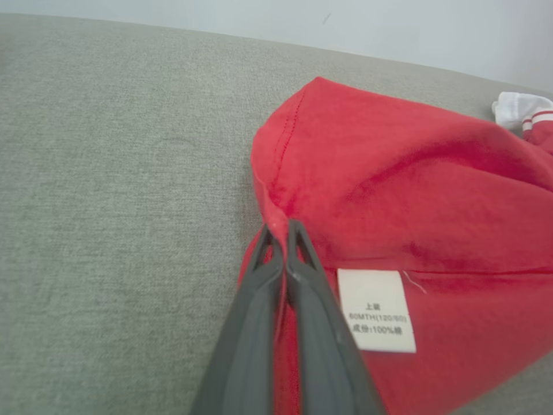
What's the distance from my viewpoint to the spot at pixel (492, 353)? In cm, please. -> approx. 11.1 cm
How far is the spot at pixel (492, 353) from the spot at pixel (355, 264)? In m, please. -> approx. 0.062 m
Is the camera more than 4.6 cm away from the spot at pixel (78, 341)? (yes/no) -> yes
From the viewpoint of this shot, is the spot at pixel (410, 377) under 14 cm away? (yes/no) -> yes
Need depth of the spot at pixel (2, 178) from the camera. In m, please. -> approx. 0.128 m
